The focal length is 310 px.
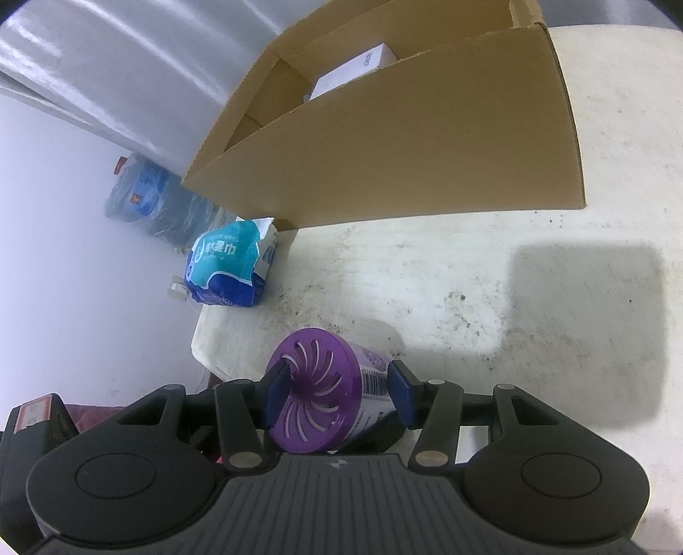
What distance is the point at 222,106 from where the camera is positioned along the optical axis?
1.679ft

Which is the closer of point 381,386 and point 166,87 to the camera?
point 381,386

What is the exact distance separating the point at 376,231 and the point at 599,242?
0.154 meters

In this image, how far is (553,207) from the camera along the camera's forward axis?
144 mm

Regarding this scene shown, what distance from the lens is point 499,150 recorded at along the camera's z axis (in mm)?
123

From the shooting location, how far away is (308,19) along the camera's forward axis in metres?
0.251

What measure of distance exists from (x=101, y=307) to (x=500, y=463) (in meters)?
1.291

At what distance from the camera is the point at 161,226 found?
1003 millimetres

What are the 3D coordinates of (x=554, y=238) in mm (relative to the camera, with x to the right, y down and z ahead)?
(116, -28, 140)

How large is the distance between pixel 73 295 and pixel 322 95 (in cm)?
120.5

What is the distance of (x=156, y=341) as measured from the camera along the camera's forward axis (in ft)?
3.811

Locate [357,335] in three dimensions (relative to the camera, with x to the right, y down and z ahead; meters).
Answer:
(0.013, 0.029, 0.210)

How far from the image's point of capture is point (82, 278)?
875mm

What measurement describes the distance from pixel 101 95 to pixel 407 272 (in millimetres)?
854

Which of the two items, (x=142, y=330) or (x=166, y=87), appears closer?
(x=166, y=87)

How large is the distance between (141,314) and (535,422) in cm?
132.7

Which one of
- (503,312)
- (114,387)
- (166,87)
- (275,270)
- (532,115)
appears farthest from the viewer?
(114,387)

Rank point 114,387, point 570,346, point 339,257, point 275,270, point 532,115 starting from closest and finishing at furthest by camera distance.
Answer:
point 532,115 → point 570,346 → point 339,257 → point 275,270 → point 114,387

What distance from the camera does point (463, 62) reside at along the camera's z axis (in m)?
0.085

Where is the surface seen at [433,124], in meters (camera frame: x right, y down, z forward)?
(0.043, -0.075, 0.124)

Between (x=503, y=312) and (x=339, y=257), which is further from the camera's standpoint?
(x=339, y=257)

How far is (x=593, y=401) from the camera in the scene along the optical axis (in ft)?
0.337

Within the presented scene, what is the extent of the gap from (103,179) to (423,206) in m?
1.149
